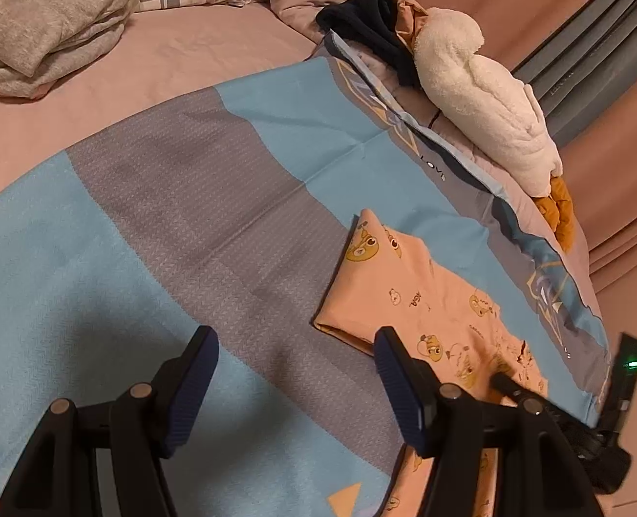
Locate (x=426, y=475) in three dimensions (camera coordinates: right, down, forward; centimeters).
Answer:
(9.7, 18.8, 19.8)

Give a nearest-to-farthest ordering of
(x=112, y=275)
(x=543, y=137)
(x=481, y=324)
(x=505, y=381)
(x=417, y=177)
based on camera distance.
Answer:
1. (x=112, y=275)
2. (x=505, y=381)
3. (x=481, y=324)
4. (x=417, y=177)
5. (x=543, y=137)

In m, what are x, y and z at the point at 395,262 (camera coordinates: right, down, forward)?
(0.075, 0.004, 0.284)

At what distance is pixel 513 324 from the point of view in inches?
16.12

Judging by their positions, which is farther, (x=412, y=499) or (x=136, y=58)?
(x=136, y=58)

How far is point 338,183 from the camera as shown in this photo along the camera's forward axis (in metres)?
0.315

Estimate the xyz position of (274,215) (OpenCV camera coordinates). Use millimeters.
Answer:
(-37, -36, 246)

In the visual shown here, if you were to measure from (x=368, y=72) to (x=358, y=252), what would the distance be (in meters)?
0.456

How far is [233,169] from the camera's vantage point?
0.799 ft

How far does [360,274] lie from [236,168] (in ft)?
0.463

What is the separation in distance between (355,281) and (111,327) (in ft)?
0.608

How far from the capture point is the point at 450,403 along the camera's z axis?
0.231ft

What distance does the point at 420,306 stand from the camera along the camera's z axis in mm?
283

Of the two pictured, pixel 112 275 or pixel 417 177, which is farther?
pixel 417 177

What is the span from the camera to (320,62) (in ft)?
1.347

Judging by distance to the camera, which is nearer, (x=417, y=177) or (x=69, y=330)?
(x=69, y=330)

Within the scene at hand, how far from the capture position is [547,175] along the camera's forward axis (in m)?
0.588

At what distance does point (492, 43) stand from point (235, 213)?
4.450 feet

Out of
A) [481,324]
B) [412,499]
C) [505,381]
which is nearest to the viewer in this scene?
[412,499]

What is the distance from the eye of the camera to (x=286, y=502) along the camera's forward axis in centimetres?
14.1

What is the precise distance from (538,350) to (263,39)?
76.2cm

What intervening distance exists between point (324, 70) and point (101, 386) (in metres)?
0.493

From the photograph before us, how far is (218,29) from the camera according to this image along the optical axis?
1.243 feet
